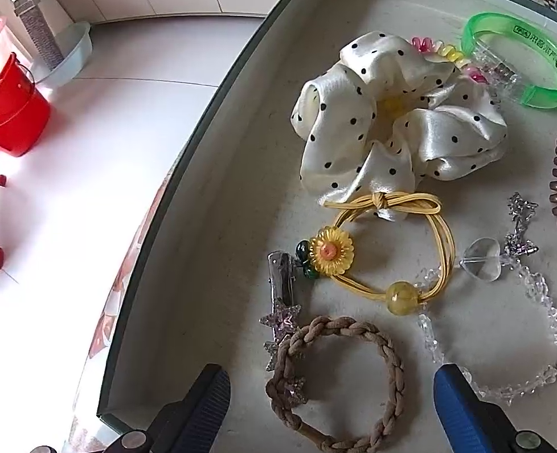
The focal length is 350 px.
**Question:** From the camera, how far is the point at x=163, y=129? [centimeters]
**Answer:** I'd estimate 93.8 centimeters.

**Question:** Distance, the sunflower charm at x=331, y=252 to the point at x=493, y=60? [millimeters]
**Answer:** roughly 141 millimeters

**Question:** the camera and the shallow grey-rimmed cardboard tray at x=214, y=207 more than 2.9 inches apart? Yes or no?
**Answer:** yes

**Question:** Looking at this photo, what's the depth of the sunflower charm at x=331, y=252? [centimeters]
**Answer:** 13.2 centimeters or so.

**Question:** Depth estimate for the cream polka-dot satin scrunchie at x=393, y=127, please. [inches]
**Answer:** 5.3 inches or so.

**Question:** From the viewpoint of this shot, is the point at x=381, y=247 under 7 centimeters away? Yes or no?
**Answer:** no

